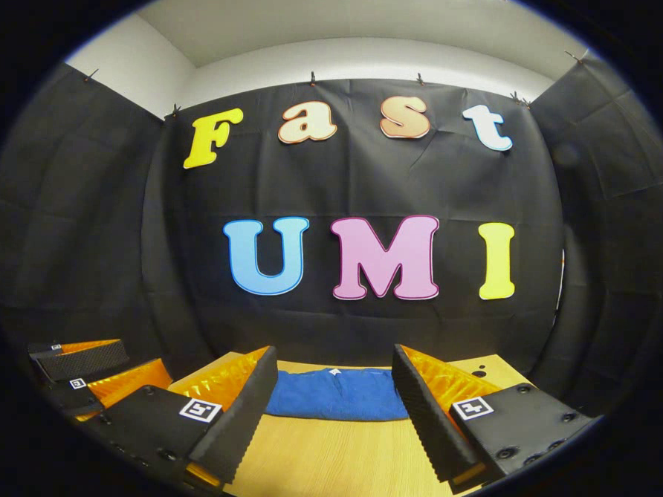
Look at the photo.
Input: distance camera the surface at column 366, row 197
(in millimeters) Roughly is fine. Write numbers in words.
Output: seven hundred eighty-nine millimetres
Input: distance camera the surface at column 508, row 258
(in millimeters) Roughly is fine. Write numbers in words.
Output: seven hundred one millimetres
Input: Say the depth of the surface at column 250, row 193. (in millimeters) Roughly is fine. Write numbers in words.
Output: eight hundred thirty millimetres
